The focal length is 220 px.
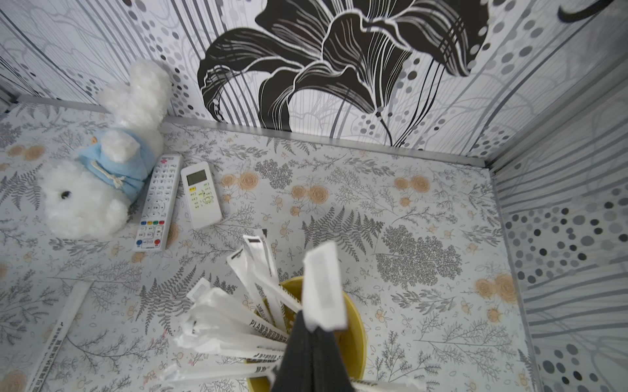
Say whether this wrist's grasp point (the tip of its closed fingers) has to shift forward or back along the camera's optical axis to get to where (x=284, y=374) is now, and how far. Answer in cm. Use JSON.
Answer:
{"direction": "back", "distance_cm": 3.4}

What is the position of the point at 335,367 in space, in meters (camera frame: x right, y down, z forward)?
(0.007, 0.046, 0.063)

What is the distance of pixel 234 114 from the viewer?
0.51m

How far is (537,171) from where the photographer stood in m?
0.42

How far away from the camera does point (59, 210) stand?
0.33m

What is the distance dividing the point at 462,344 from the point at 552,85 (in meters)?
0.41

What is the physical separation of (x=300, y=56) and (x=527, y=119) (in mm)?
433

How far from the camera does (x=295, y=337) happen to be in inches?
2.98

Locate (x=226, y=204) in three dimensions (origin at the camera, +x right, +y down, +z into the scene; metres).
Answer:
(-0.164, 0.015, 0.428)

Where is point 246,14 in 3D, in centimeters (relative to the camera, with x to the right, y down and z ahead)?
(-9.9, -25.9, 33.6)

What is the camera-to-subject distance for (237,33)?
362mm

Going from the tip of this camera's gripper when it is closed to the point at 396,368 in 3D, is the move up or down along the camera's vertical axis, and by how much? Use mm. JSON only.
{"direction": "down", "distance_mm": 190}

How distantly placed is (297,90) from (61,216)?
422 millimetres

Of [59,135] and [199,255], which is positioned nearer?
[199,255]

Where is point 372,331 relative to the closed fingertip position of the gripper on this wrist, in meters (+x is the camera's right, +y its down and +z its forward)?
(0.096, 0.149, 0.252)

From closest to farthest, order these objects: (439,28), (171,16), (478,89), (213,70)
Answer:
(439,28) → (171,16) → (478,89) → (213,70)

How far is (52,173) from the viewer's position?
0.33 metres

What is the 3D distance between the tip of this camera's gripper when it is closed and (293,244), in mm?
308

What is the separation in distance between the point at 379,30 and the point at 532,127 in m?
0.34

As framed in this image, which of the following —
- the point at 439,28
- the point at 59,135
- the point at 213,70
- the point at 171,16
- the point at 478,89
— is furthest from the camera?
the point at 59,135

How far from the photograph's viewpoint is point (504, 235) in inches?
16.42

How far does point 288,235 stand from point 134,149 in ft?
0.91

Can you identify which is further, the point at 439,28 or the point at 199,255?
the point at 199,255

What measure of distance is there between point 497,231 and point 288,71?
1.590 feet

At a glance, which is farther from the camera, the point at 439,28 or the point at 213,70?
the point at 213,70

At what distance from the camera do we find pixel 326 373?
61mm

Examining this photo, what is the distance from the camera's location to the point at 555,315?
1.189 ft
